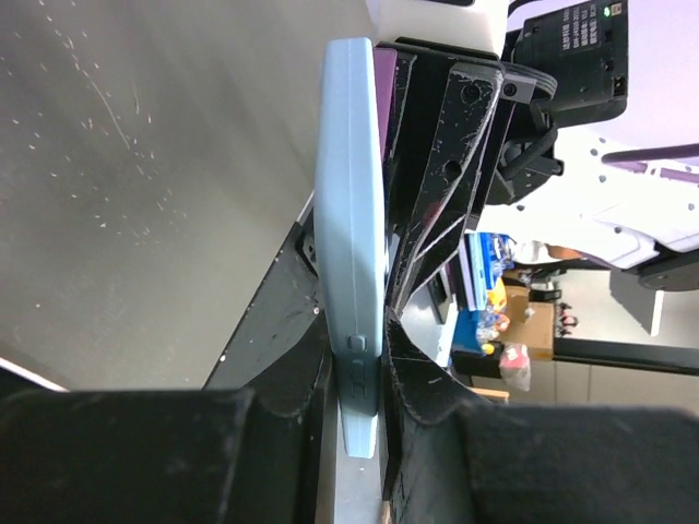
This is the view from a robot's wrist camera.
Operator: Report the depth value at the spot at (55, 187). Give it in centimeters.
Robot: 22.0 cm from the camera.
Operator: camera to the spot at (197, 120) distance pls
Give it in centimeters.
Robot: Somewhere near 30.4 cm.
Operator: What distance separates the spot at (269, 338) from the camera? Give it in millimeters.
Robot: About 379 mm from the camera.
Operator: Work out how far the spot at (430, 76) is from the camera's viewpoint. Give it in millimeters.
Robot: The depth is 187 mm.
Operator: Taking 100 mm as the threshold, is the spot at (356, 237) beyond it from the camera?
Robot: No
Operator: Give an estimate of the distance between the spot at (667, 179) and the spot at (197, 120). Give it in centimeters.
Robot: They're about 36.8 cm apart.
